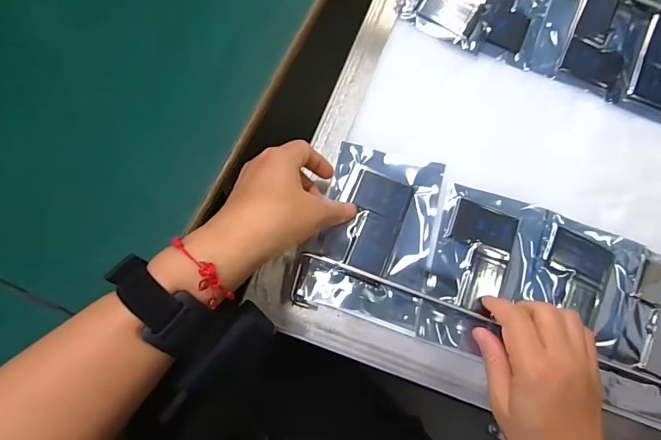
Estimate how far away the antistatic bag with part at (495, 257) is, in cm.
35.6
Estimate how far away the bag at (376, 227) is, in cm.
35.6
